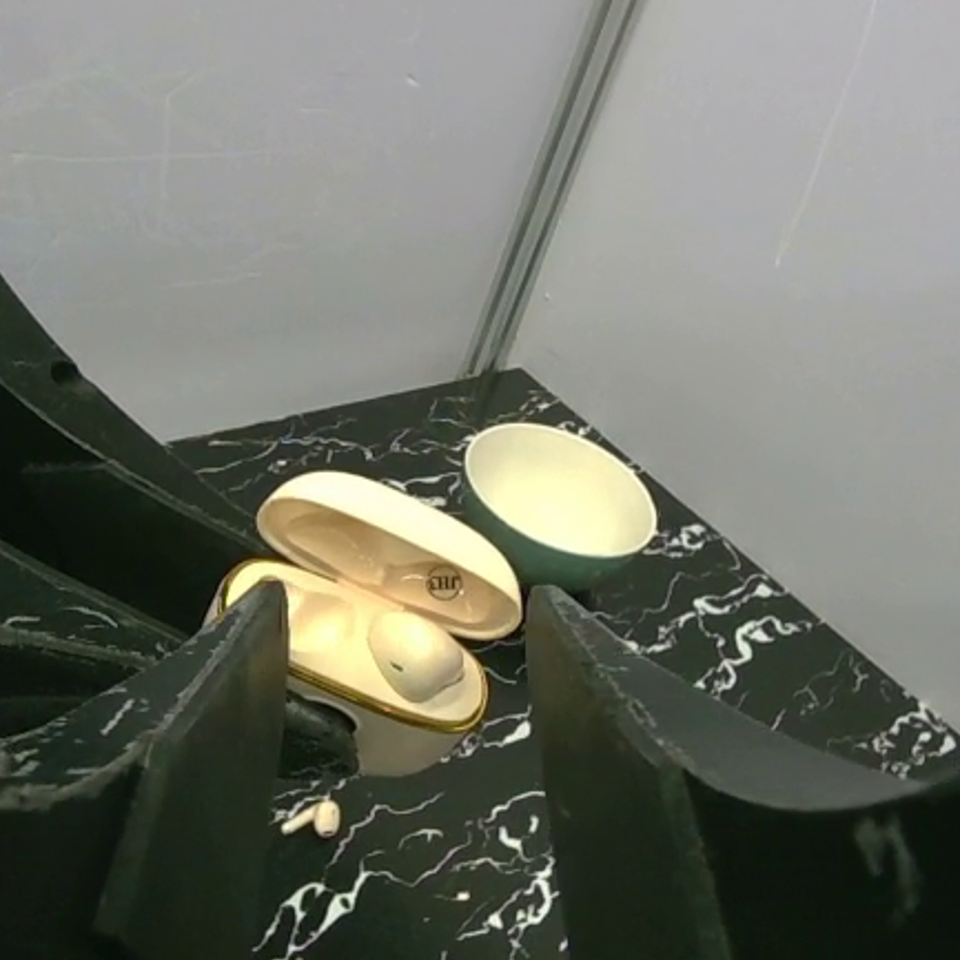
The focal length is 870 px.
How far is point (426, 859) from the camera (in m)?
0.48
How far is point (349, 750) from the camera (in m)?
0.16
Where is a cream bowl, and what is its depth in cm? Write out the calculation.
Pixel: (562, 493)
Endpoints: (483, 431), (622, 570)
Span in pixels = √((622 − 483)² + (570 − 431)²) = 197 px
True span ≈ 15.4 cm
Distance from the camera = focal length × true span ÷ span in pixels = 870 × 15.4 ÷ 197 = 68.0 cm
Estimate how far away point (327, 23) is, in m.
0.60
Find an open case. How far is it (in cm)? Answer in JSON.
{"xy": [360, 639], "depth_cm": 15.5}
